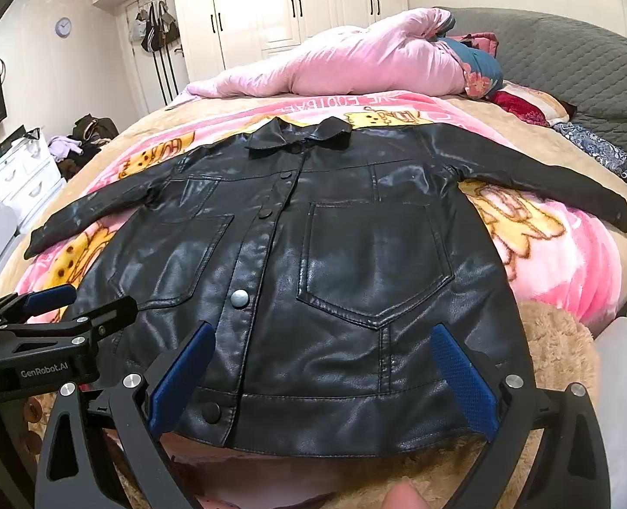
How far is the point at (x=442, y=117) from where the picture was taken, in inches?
22 inches
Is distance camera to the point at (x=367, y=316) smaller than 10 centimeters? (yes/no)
No
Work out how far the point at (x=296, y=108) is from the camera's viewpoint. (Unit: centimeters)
69 centimeters
